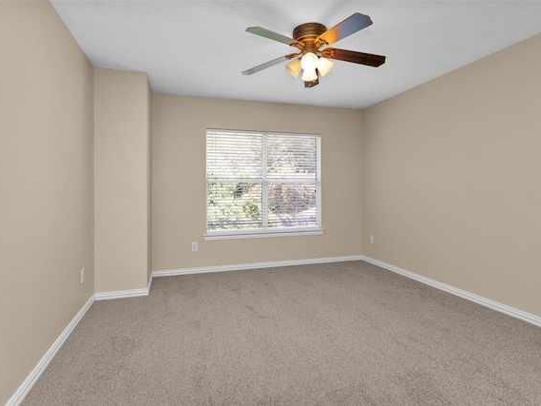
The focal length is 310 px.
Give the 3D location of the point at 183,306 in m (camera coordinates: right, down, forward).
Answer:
(-0.88, 1.04, 3.05)

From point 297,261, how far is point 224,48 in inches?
122

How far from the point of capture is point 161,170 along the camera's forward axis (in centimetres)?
410

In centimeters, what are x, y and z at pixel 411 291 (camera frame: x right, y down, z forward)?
(161, 101, 350)

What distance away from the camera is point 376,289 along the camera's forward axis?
3561mm

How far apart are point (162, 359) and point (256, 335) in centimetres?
72

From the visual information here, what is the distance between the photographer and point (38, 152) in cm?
191

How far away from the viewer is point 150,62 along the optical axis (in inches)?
121

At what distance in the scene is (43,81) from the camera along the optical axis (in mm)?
2004

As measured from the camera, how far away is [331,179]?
4.88 metres

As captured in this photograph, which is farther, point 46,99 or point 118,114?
point 118,114

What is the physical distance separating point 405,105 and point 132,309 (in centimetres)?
408

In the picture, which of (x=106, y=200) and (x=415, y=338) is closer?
(x=415, y=338)

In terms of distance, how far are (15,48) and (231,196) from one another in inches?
118

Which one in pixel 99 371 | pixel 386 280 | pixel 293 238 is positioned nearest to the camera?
pixel 99 371

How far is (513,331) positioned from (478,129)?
1895mm

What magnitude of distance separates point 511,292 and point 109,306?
3848 millimetres

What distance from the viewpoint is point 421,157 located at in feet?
12.7

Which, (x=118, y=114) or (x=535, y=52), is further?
(x=118, y=114)

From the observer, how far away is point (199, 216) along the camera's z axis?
4258mm

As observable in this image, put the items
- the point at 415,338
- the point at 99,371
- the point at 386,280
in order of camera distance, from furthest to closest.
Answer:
1. the point at 386,280
2. the point at 415,338
3. the point at 99,371

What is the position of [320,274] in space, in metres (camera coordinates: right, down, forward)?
(0.69, 0.98, 4.19)

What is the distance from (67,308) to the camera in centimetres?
244
